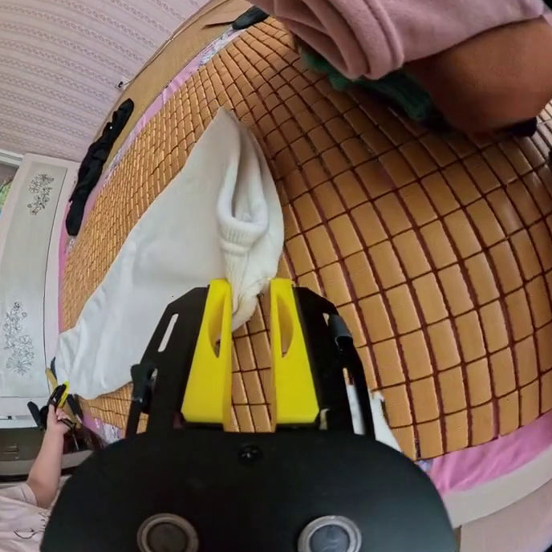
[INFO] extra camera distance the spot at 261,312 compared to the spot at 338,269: 33 mm
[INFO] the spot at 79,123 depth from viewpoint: 877 mm
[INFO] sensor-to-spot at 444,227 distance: 138 mm
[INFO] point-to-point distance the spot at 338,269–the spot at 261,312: 82 mm
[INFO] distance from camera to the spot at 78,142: 982 mm
